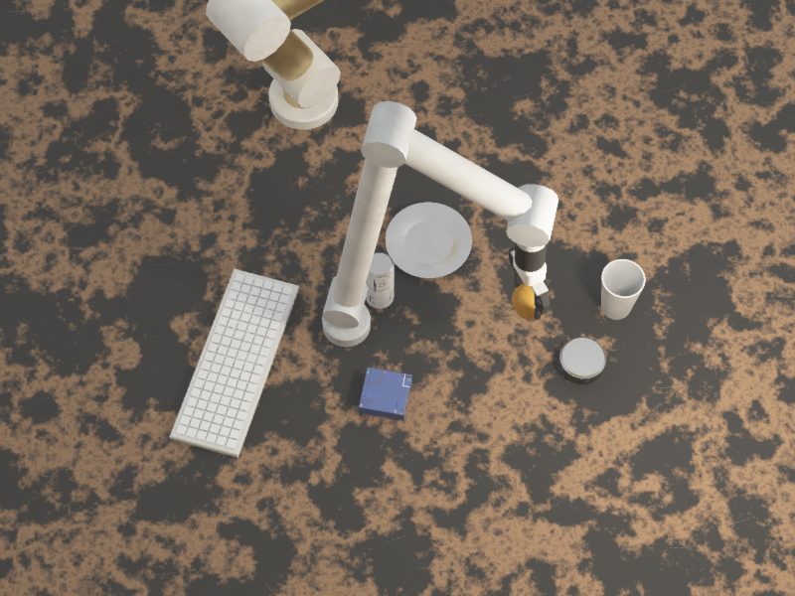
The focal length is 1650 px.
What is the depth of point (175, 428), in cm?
297.8
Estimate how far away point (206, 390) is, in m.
3.012
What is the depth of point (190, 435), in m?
2.969
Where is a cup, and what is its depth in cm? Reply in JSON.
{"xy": [620, 287], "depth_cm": 309.8}
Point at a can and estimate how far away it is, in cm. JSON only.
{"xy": [381, 281], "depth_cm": 300.2}
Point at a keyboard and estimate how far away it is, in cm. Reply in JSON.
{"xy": [235, 364], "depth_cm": 303.3}
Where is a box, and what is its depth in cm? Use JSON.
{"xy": [385, 393], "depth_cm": 299.6}
